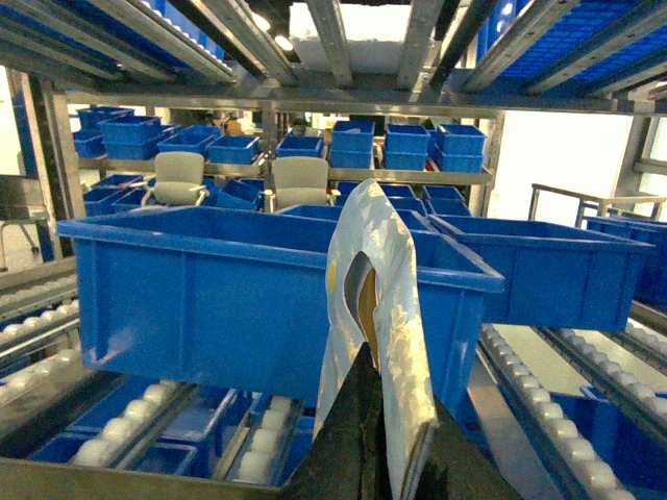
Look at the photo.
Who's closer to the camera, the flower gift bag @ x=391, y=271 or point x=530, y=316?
The flower gift bag @ x=391, y=271.
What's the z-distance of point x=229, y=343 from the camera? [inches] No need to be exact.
Around 18 inches.
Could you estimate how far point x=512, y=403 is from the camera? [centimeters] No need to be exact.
Around 58 centimeters.
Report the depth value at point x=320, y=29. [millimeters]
Around 682 millimeters.
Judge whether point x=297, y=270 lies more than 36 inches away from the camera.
No.
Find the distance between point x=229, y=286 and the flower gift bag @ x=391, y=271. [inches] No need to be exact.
Around 15 inches.
